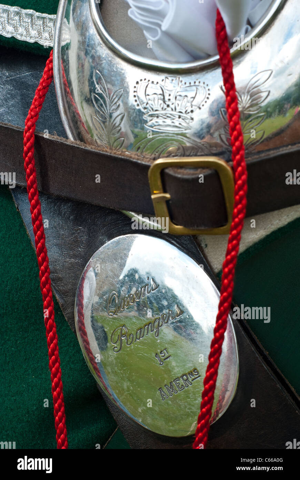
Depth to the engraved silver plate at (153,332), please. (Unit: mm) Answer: 309 mm or so.
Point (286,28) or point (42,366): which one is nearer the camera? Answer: Looks like point (286,28).
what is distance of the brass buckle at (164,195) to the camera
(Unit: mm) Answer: Estimated at 280 mm.
